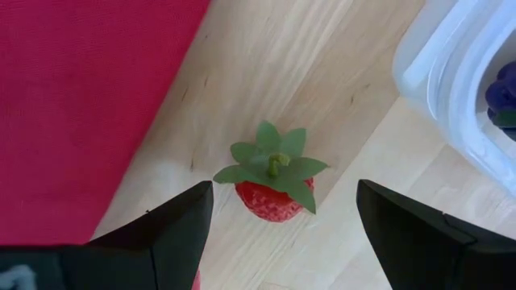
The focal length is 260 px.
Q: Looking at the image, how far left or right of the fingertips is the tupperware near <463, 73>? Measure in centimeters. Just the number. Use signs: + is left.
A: -4.4
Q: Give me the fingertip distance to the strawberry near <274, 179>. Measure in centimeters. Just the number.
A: 1.4
